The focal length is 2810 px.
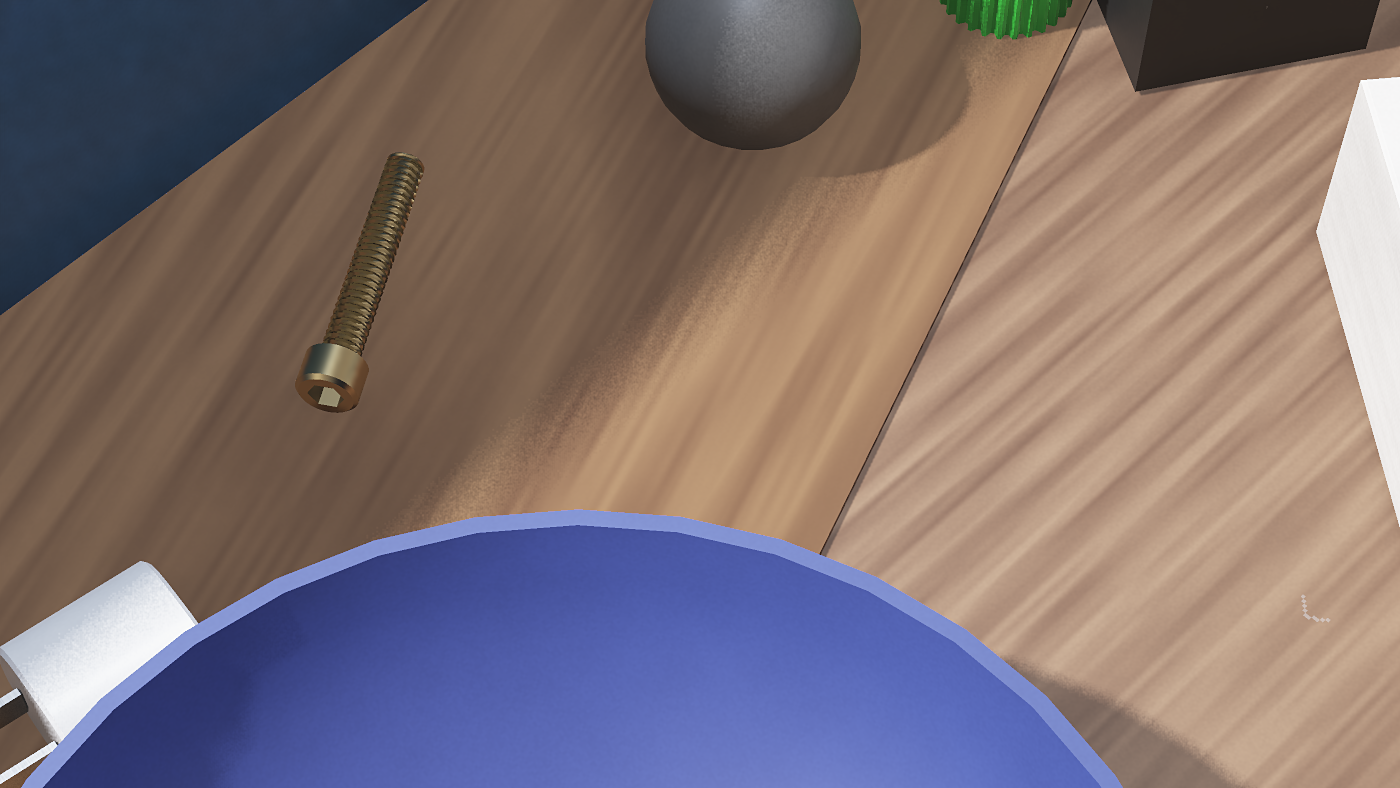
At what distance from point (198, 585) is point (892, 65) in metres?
0.180

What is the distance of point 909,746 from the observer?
45.9 cm

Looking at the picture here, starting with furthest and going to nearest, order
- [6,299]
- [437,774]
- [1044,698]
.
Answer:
[6,299] → [437,774] → [1044,698]

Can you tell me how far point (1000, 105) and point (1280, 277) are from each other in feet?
0.222

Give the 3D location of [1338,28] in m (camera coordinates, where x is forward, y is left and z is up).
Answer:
(0.574, -0.131, 0.075)

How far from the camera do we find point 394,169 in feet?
1.814

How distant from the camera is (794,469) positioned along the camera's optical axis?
20.66 inches

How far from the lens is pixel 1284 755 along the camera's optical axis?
493 mm

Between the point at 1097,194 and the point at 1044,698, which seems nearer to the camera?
the point at 1044,698

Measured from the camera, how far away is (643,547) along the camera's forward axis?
0.460 meters

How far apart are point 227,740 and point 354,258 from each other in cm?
12.0

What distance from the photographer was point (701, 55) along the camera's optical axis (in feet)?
1.762

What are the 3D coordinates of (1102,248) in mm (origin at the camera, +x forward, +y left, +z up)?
(555, -80, 29)

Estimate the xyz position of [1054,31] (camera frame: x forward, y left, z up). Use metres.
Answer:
(0.585, -0.074, 0.076)

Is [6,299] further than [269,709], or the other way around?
[6,299]

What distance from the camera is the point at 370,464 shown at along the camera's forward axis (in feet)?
1.725

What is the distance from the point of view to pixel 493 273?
55.0cm

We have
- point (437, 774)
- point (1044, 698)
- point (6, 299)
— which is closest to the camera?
point (1044, 698)

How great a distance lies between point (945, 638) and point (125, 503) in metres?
0.165

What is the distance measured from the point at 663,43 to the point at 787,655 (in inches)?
5.45

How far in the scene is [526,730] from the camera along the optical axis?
47.3cm

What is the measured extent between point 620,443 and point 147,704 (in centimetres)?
11.8

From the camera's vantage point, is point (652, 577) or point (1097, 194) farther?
point (1097, 194)
